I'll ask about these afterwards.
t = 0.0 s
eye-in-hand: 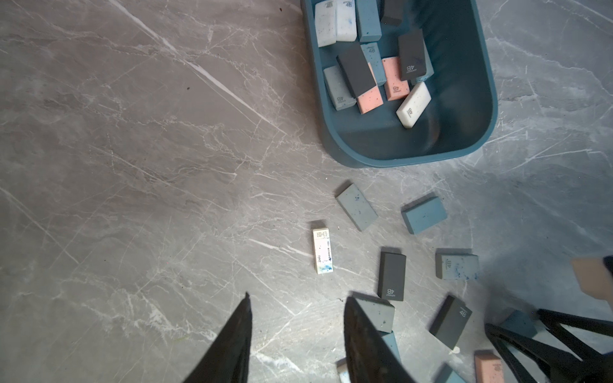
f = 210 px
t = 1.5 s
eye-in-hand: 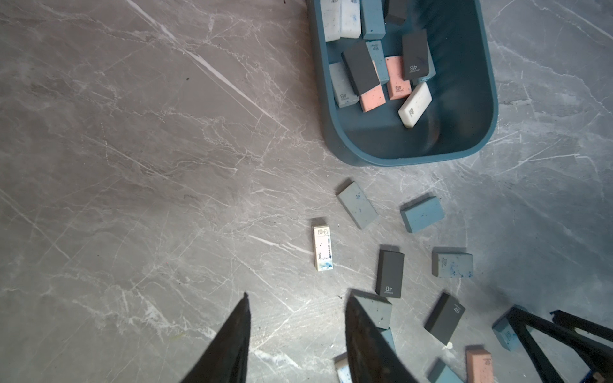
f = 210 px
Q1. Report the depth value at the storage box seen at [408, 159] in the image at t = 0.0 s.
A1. The depth is 7.1 inches.

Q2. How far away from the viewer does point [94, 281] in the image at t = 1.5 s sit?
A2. Around 7.9 inches.

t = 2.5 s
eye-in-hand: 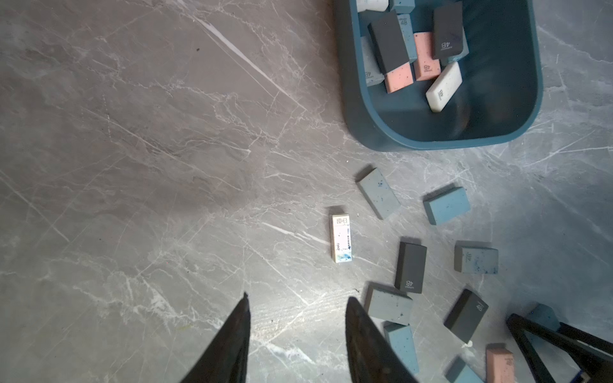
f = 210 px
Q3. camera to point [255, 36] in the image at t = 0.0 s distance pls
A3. About 9.8 inches.

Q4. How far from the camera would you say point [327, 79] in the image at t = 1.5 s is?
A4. It's 7.0 inches away.

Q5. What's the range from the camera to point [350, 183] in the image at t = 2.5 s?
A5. Estimated at 8.7 inches.

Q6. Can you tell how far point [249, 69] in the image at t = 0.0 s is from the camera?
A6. 9.6 inches, roughly.

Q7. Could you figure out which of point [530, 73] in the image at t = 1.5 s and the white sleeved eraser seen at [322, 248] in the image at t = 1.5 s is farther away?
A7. It would be point [530, 73] in the image at t = 1.5 s.

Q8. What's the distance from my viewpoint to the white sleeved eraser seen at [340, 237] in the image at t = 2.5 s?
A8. It's 8.1 inches away.

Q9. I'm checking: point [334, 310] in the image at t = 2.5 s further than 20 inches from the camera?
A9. No

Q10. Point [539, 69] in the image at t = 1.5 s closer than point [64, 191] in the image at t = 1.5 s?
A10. No

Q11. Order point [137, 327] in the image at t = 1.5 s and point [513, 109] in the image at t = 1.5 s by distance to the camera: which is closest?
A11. Point [137, 327] in the image at t = 1.5 s is closer to the camera.

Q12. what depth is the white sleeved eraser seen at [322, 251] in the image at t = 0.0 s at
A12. The depth is 8.6 inches.

